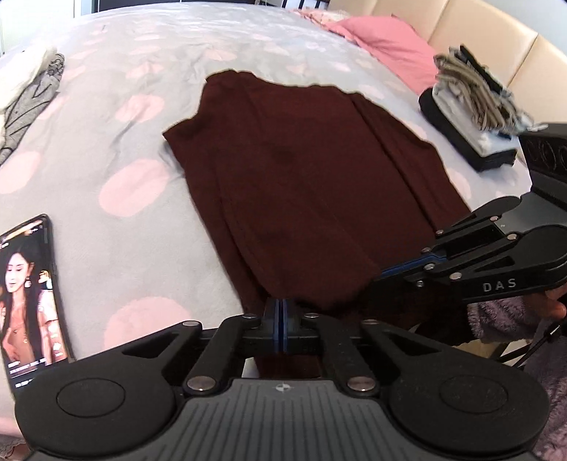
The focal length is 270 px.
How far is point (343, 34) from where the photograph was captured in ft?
3.167

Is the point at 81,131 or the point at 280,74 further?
the point at 280,74

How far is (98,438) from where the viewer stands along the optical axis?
1.28 inches

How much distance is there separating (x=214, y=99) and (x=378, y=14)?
1.490 metres

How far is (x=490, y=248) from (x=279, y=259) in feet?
0.518

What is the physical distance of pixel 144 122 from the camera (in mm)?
288

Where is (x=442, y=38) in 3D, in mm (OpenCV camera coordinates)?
(744, -911, 872)

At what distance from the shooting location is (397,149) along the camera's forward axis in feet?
1.251

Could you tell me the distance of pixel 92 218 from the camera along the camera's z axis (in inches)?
7.90

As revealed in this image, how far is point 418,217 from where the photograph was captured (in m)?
0.304

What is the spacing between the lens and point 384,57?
0.838 meters

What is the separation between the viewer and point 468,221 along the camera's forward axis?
192 millimetres

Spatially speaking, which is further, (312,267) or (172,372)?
(312,267)

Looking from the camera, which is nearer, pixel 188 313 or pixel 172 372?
pixel 172 372

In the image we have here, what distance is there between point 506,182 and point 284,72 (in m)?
0.608

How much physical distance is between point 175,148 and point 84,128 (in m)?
0.152

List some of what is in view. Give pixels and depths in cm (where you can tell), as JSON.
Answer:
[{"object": "pink pillow", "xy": [387, 46], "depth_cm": 84.4}, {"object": "bed", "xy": [109, 115], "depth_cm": 28.3}, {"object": "phone", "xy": [27, 298]}, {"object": "padded headboard", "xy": [474, 35]}, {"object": "garment", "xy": [303, 178], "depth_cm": 28.3}]

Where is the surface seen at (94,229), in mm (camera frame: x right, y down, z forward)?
(-164, -2, 196)
